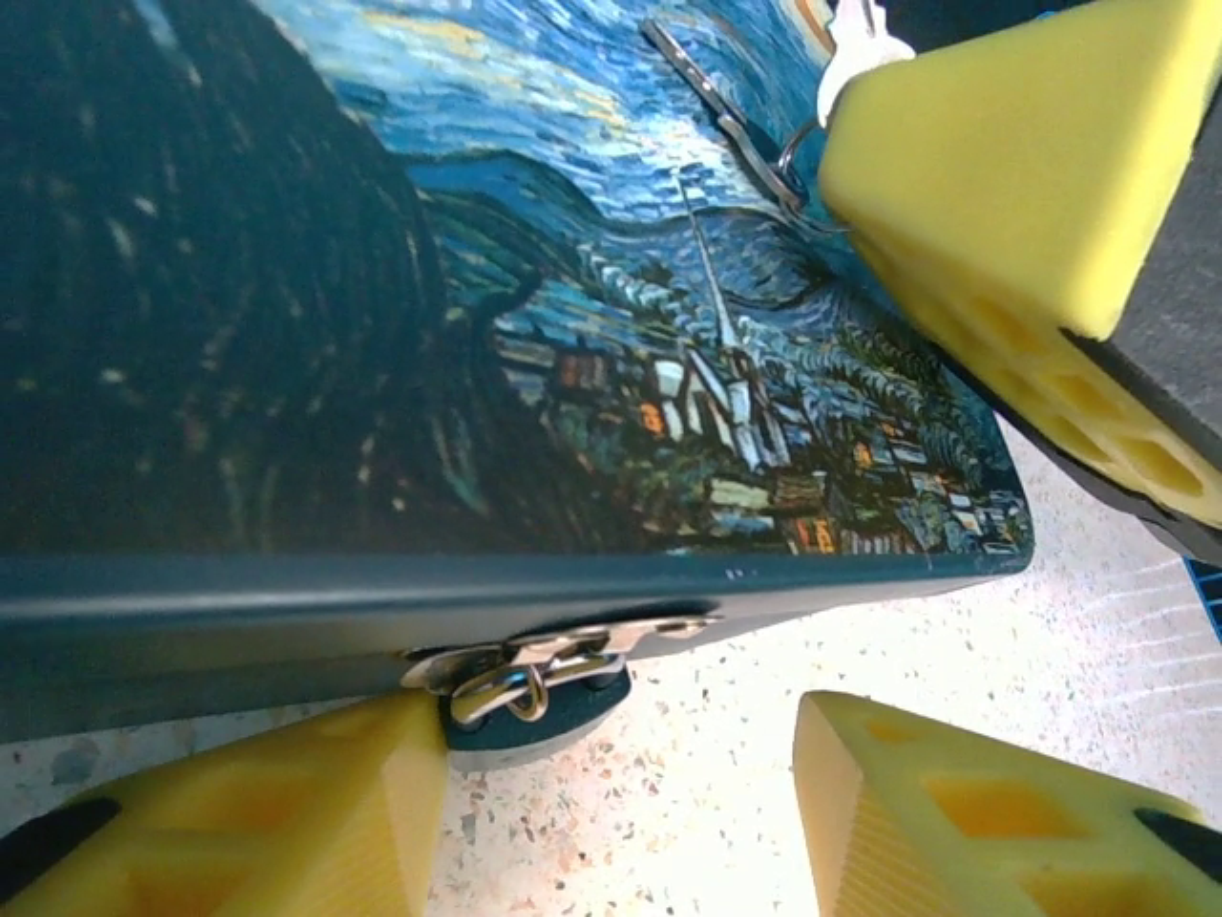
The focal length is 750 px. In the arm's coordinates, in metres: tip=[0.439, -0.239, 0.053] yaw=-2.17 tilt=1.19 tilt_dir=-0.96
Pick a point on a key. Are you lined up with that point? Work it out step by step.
Key: pixel (711, 92)
Where the gripper would land, going straight down: (457, 772)
Gap right in the image ≈ -0.020 m (as if seen from straight overhead; perspective puts the point's pixel right of the landing spot)
Gap up in the image ≈ 0.071 m
Image right, in the arm's axes = (cos(yaw), sin(yaw)) = (cos(-2.17), sin(-2.17)) = (-0.564, -0.826)
Image up, in the arm's axes = (-sin(yaw), cos(yaw)) = (0.826, -0.564)
Move = gap right × image right + gap up × image up = -0.020 × (-0.564, -0.826) + 0.071 × (0.826, -0.564) = (0.070, -0.024) m
Target = tip + move = (0.439, -0.239) + (0.070, -0.024) = (0.509, -0.263) m
Length of the move = √(0.070² + (-0.024)²) = 0.074 m
Lined up (within 0.02 m)? 0.074 ≥ 0.02, so no
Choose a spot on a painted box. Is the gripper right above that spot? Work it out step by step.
Painted box: pixel (573, 383)
Where the gripper would land, going straight down: (457, 772)
Gap right in the image ≈ -0.036 m (as if seen from straight overhead; perspective puts the point's pixel right of the landing spot)
Gap up in the image ≈ 0.017 m
Image right, in the arm's axes = (cos(yaw), sin(yaw)) = (cos(-2.17), sin(-2.17)) = (-0.564, -0.826)
Image up, in the arm's axes = (-sin(yaw), cos(yaw)) = (0.826, -0.564)
Move = gap right × image right + gap up × image up = -0.036 × (-0.564, -0.826) + 0.017 × (0.826, -0.564) = (0.034, 0.020) m
Target = tip + move = (0.439, -0.239) + (0.034, 0.020) = (0.473, -0.219) m
Length of the move = √(0.034² + 0.020²) = 0.039 m
Lined up (within 0.02 m)? 0.039 ≥ 0.02, so no
